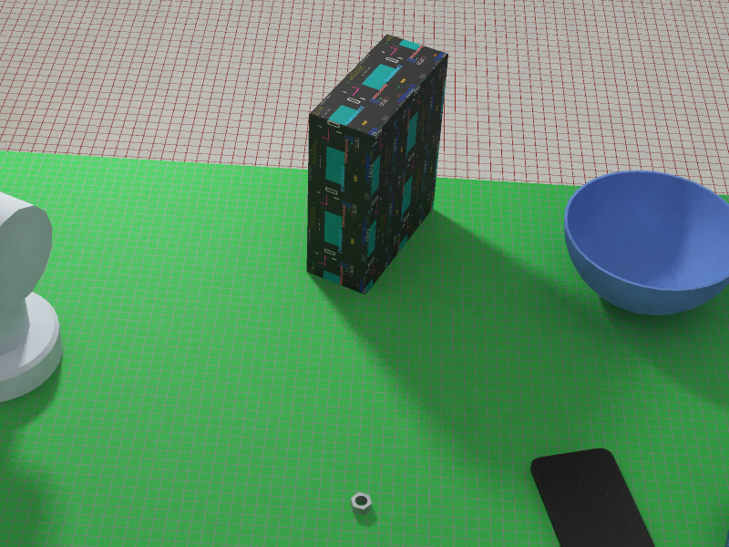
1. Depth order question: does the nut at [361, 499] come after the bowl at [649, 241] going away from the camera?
No.
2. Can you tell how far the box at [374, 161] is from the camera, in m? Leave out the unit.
1.2
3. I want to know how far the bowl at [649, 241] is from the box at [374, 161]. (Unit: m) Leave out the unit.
0.3
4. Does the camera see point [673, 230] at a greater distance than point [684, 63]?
No.
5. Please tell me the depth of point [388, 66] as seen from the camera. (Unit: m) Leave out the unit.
1.3
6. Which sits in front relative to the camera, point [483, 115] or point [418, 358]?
point [418, 358]
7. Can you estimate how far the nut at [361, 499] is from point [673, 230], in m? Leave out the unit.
0.5
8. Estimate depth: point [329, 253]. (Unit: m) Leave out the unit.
1.3
